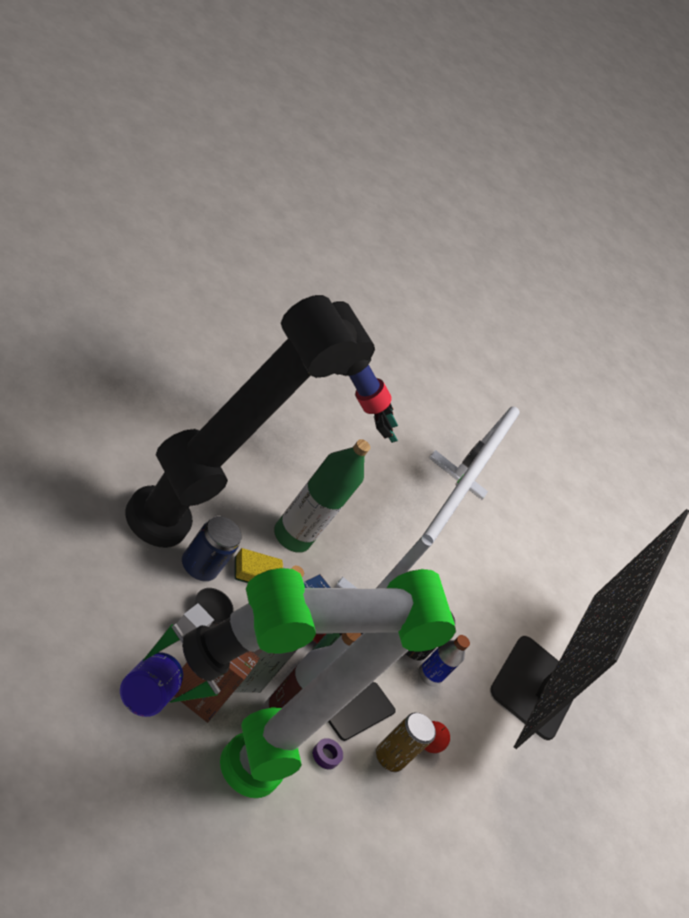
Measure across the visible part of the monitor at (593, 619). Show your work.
True size ≈ 56.0 cm
Edges: (514, 715), (683, 511)
Size in the image = √((683 - 514)² + (715 - 511)²) = 265 px
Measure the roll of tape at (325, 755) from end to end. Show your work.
True size ≈ 5.8 cm
Edges: (317, 764), (338, 743)
Size in the image = √((338 - 317)² + (764 - 743)²) = 30 px
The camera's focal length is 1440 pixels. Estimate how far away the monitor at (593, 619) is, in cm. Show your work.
Distance from the camera = focal length · true size / size in the image = 1440 · 56.0 / 265 = 304.3 cm
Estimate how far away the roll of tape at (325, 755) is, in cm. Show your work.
Distance from the camera = focal length · true size / size in the image = 1440 · 5.8 / 30 = 278.4 cm
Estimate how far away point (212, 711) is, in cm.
260.6
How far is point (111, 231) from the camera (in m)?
3.370
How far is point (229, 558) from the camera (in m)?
2.799
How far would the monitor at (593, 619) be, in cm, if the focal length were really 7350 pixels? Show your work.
Distance from the camera = focal length · true size / size in the image = 7350 · 56.0 / 265 = 1553.2 cm
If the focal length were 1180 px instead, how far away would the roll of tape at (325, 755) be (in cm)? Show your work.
Distance from the camera = focal length · true size / size in the image = 1180 · 5.8 / 30 = 228.1 cm
